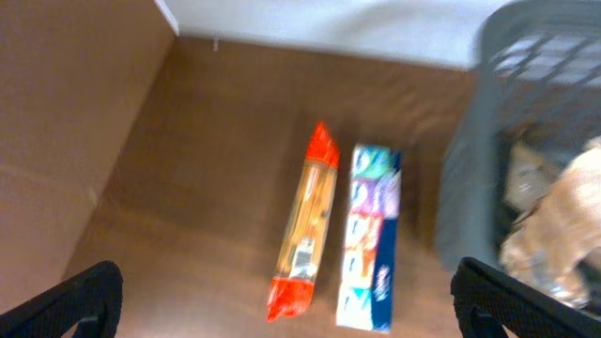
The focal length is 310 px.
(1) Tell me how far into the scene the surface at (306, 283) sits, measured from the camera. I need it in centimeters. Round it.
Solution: 45 cm
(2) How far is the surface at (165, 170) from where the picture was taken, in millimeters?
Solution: 593 mm
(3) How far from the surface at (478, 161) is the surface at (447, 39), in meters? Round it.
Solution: 0.39 m
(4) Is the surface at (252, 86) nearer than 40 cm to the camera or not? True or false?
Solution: false
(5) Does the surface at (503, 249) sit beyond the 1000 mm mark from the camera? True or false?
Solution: false
